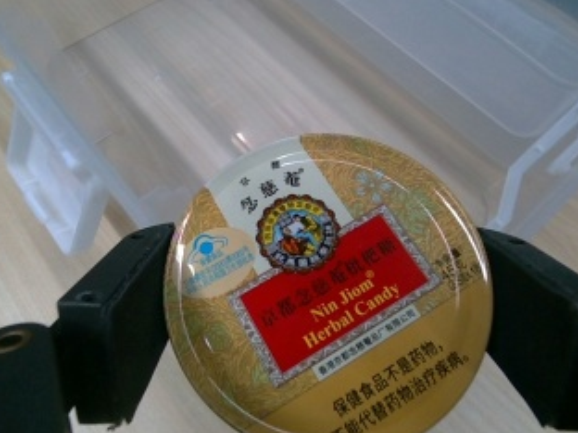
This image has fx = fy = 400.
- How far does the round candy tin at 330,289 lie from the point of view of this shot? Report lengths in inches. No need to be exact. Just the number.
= 3
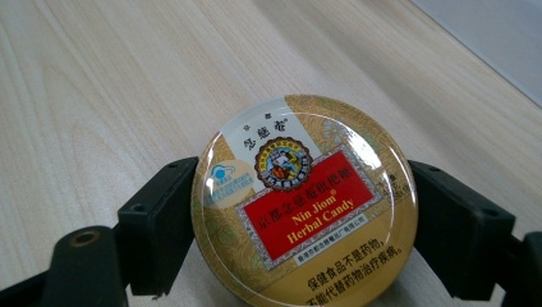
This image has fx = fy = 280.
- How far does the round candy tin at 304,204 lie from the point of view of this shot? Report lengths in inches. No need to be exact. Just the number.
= 3
